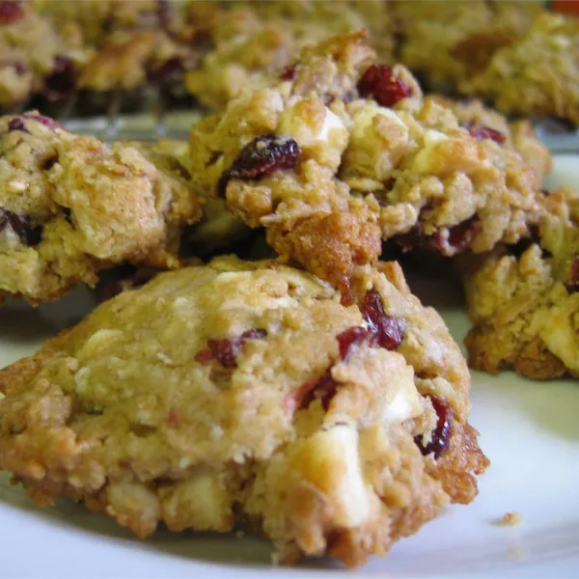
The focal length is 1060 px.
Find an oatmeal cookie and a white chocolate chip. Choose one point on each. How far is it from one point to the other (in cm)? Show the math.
Oatmeal cookie: at (361, 163), depth ~ 18.0 cm
White chocolate chip: at (427, 151), depth ~ 17.8 cm
Difference across the image ~ 1.1 cm
Depth difference = 18.0 - 17.8 = 0.2 cm
Straight-line distance = sqrt(difference across the image**2 + depth difference**2) = sqrt(1.1**2 + 0.2**2) = 1.1 cm
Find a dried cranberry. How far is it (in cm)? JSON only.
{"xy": [261, 159], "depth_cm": 17.1}
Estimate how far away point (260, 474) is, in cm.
14.5
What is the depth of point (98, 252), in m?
0.170
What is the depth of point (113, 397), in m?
0.153
